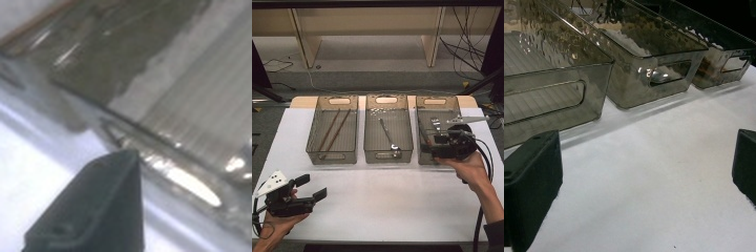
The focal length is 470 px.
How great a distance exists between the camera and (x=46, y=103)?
33.5 cm

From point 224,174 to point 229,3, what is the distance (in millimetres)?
200

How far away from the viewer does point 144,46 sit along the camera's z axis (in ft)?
1.02

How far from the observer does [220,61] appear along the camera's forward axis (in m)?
0.34

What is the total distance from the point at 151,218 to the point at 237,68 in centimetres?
12.3

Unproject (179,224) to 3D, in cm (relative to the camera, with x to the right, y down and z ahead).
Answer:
(3.1, 5.7, 27.0)

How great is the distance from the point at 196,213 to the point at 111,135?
2.59 inches

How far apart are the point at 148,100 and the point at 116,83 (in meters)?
0.04

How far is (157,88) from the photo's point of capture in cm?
33.2

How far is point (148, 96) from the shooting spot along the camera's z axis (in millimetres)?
328

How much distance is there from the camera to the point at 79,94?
0.25 metres

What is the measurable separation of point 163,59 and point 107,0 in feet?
0.17

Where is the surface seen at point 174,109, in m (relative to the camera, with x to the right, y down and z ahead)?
(0.034, -0.011, 0.325)

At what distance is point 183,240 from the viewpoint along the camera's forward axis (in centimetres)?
26.3

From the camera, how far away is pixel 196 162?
19.8cm

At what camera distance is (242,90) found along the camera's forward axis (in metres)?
0.31

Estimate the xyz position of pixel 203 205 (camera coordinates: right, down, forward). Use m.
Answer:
(0.042, 0.043, 0.251)
